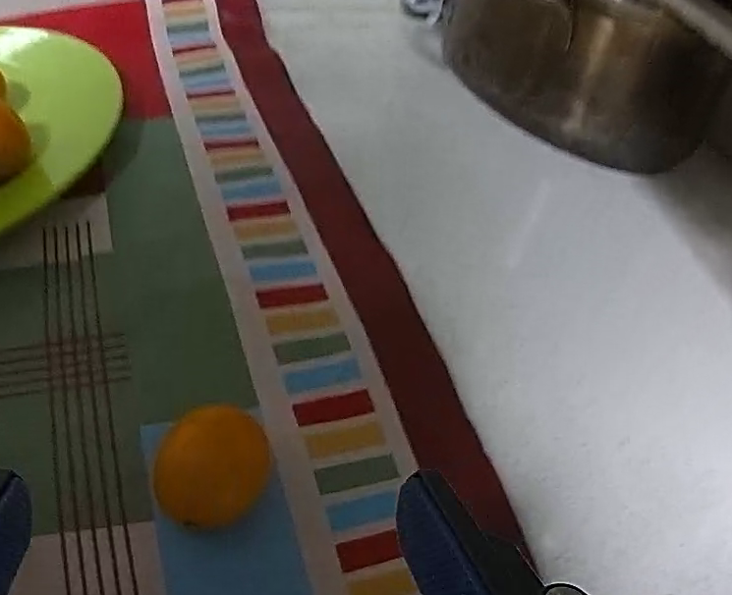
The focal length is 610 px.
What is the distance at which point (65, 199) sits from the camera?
236 millimetres

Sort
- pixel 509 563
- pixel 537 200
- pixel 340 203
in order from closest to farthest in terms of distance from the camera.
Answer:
1. pixel 509 563
2. pixel 340 203
3. pixel 537 200

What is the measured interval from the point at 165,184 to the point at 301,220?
0.205ft

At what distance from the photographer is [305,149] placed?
29.0cm

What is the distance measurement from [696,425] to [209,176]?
0.794ft

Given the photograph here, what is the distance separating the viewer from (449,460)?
7.65 inches

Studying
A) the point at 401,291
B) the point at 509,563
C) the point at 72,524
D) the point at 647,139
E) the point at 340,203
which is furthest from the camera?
the point at 647,139

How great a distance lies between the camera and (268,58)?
0.34 meters

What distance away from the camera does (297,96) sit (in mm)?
322

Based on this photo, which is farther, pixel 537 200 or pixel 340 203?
pixel 537 200

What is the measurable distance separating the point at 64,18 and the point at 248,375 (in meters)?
0.28

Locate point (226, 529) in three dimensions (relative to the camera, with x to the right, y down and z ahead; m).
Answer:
(-0.038, 0.067, 0.162)

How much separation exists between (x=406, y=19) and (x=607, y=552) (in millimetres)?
388

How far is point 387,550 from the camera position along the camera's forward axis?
170mm

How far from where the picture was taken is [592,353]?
9.56 inches

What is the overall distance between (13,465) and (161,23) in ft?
0.96

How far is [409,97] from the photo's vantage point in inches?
13.73

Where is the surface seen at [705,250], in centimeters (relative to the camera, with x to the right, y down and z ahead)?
(20.4, -2.7, 31.7)

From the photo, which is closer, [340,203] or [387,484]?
[387,484]

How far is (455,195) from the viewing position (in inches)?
11.48

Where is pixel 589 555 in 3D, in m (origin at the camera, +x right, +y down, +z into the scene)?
(0.080, 0.084, 0.182)

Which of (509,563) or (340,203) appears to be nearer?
(509,563)

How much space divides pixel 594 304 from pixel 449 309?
0.07 metres
